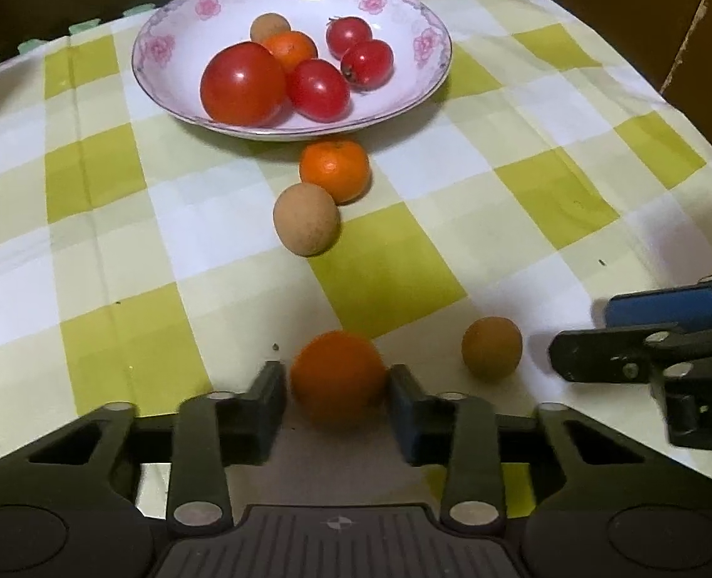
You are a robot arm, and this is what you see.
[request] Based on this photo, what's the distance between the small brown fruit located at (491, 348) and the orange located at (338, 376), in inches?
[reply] Roughly 2.4 inches
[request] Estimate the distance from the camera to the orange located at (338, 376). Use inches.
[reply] Roughly 5.4 inches
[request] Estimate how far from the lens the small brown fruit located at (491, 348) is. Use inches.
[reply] Roughly 6.5 inches
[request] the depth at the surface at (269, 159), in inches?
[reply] Roughly 8.7 inches
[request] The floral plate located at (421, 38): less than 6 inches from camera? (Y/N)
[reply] N
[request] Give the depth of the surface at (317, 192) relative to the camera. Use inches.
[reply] Roughly 7.3 inches
